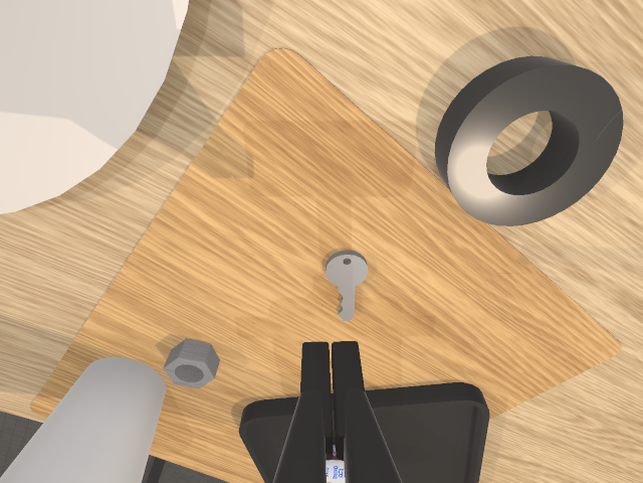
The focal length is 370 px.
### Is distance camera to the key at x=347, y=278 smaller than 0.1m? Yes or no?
No.

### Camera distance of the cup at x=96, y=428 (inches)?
Somewhere near 7.4in.

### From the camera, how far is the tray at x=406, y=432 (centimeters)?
It's about 26.7cm away.

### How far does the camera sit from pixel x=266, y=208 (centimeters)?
About 16.8cm from the camera.

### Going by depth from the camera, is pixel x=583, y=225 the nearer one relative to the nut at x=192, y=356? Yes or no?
Yes.

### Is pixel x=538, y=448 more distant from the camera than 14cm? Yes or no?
Yes.

